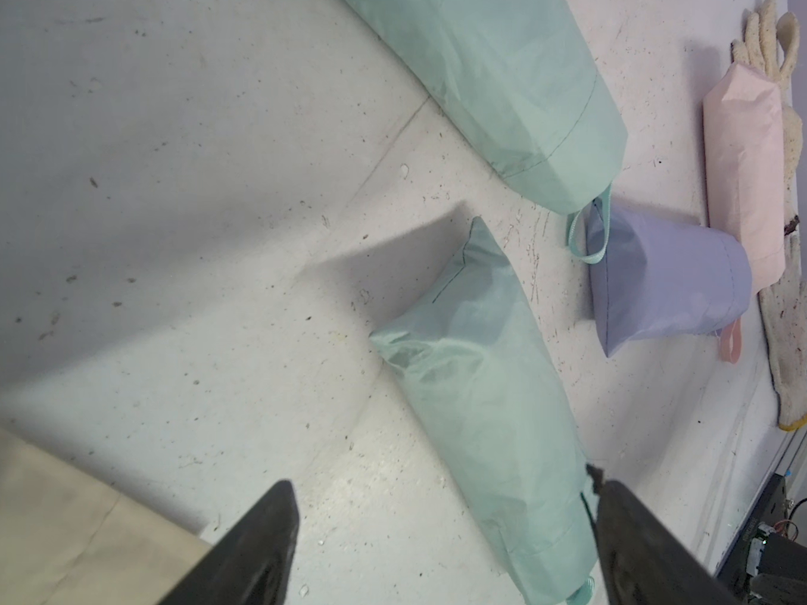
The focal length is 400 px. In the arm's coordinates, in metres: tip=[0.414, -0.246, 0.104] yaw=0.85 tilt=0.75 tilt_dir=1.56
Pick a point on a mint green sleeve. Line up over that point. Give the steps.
Mint green sleeve: at (486, 407)
Going straight down, the gripper lands at: (337, 408)
Gap right in the image ≈ 0.050 m
Gap up in the image ≈ 0.000 m
Image right, in the arm's axes = (cos(yaw), sin(yaw)) = (cos(0.85), sin(0.85)) = (0.660, 0.751)
Image up, in the arm's axes = (-sin(yaw), cos(yaw)) = (-0.751, 0.660)
Move = gap right × image right + gap up × image up = 0.050 × (0.660, 0.751) + 0.000 × (-0.751, 0.660) = (0.033, 0.038) m
New position = tip + move = (0.414, -0.246) + (0.033, 0.038) = (0.447, -0.208) m
Length of the move = √(0.033² + 0.038²) = 0.050 m
Lined up already (within 0.02 m)? 0.050 ≥ 0.02, so no
